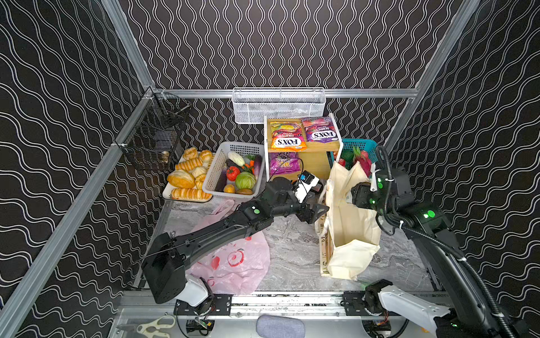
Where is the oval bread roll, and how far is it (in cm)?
(181, 178), 106.2 cm
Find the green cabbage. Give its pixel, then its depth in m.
(245, 180), 1.006 m
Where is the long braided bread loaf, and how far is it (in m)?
(177, 193), 1.033 m
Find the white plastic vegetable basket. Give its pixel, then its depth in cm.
(235, 169), 107.1 cm
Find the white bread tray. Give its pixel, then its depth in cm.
(167, 193), 105.2 cm
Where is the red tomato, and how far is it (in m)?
(232, 172), 1.063 m
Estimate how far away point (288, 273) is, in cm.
83.1
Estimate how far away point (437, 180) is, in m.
0.840
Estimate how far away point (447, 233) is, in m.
0.427
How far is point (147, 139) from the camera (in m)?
0.952
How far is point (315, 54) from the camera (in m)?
0.859
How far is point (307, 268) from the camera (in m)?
0.842
